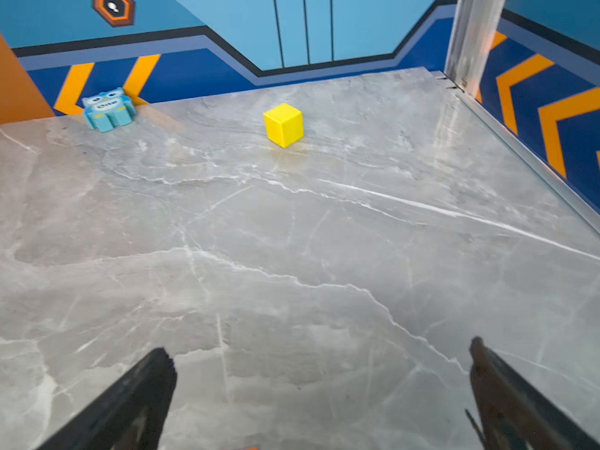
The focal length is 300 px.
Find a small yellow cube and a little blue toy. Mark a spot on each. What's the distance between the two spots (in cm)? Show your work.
Small yellow cube: pixel (282, 119), depth ≈ 31.2 cm
Little blue toy: pixel (108, 110), depth ≈ 37.0 cm
Offset across the image ≈ 22.1 cm
Depth offset = 37.0 - 31.2 = 5.8 cm
Total distance = √(offset across the image² + depth offset²) = √(22.1² + 5.8²) = 22.8 cm
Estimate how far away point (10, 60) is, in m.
0.374
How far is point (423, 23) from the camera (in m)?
0.436
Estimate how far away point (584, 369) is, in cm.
16.8
